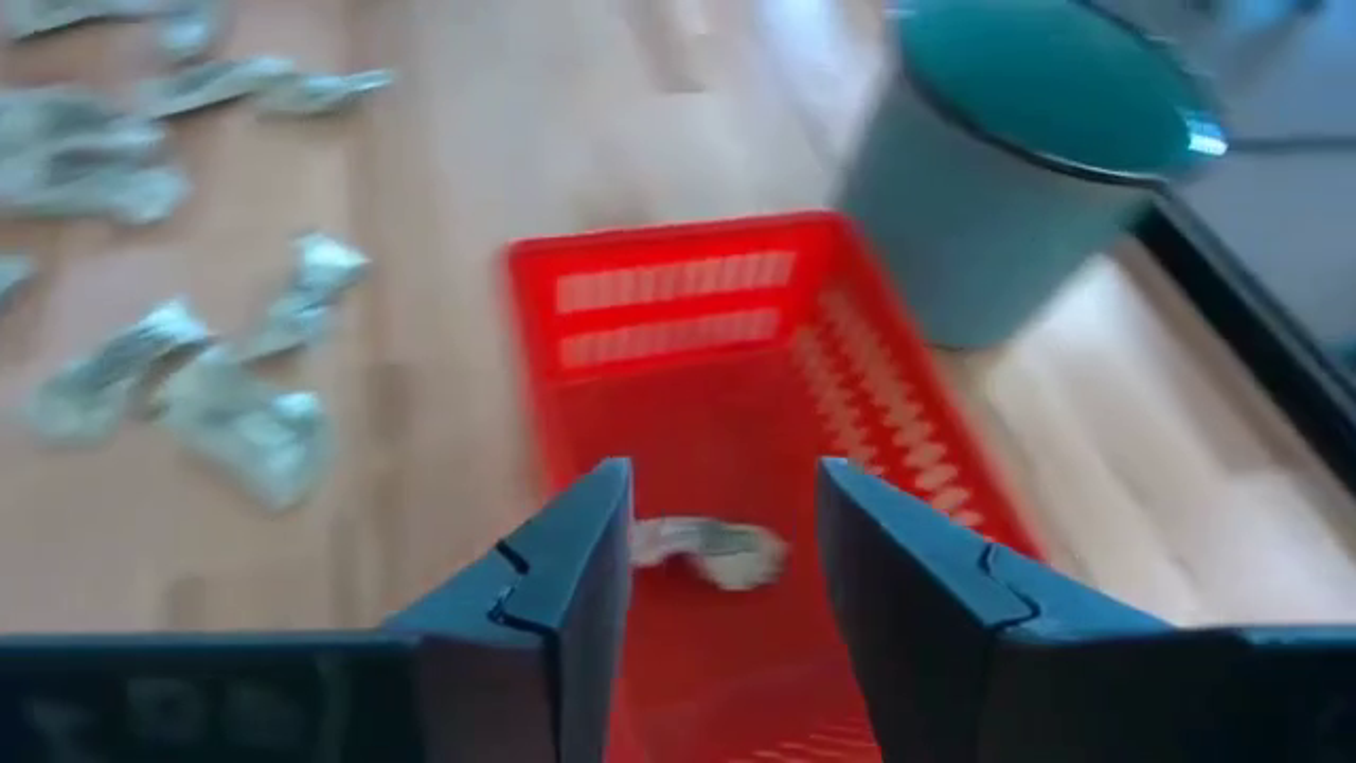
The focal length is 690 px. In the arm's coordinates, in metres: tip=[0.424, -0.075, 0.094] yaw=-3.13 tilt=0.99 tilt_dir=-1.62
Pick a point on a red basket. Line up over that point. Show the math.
Red basket: pixel (727, 352)
Going straight down, the gripper lands at: (674, 660)
Error right in the image ~ 0.018 m
Error up in the image ~ 0.106 m
Image right, in the arm's axes = (cos(yaw), sin(yaw)) = (cos(-3.13), sin(-3.13)) = (-1.000, -0.012)
Image up, in the arm's axes = (-sin(yaw), cos(yaw)) = (0.012, -1.000)
Move = error right * image right + error up * image up = 0.018 * (-1.000, -0.012) + 0.106 * (0.012, -1.000) = (-0.017, -0.106) m
New position = tip + move = (0.424, -0.075) + (-0.017, -0.106) = (0.407, -0.181) m
Distance to move = sqrt((-0.017)**2 + (-0.106)**2) = 0.107 m
Already lined up (within 0.02 m)? 0.107 >= 0.02, so no
